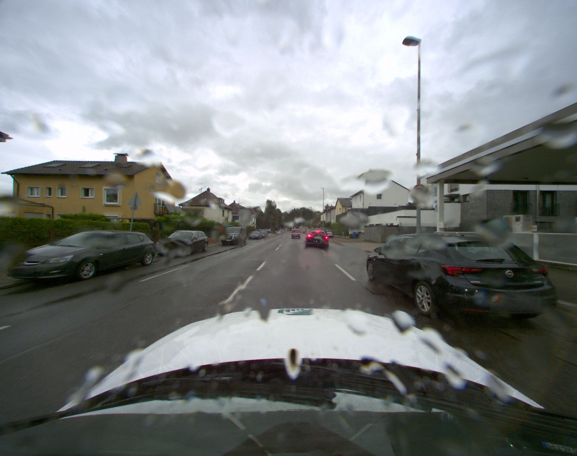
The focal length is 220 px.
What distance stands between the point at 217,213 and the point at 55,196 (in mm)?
24641

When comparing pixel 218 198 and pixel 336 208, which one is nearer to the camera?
pixel 218 198

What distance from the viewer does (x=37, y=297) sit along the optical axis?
5818 millimetres

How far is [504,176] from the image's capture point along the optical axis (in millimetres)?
12994

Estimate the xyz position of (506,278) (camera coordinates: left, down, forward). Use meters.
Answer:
(-3.00, 0.72, 3.03)

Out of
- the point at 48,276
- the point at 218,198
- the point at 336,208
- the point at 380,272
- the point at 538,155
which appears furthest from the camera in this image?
the point at 336,208

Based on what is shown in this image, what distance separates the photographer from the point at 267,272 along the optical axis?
25.2ft

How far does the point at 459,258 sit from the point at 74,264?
9611 millimetres

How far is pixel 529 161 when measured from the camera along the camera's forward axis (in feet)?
34.1

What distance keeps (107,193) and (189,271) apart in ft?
70.5

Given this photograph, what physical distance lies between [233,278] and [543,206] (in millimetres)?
27198

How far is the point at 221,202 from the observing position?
49877mm

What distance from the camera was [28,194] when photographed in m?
22.5

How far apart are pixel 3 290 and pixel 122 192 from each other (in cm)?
2006

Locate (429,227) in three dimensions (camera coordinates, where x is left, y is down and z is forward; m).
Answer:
(-13.94, 0.09, 21.98)

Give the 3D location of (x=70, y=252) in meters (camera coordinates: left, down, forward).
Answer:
(6.78, 0.77, 6.58)

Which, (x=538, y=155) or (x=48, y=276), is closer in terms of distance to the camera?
(x=48, y=276)

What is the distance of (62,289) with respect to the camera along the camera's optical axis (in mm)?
5833

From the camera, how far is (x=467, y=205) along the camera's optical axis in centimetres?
2120

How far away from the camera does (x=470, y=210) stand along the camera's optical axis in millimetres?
20909

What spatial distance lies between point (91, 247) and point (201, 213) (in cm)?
4050

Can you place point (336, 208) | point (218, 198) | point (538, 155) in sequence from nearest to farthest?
point (538, 155)
point (218, 198)
point (336, 208)
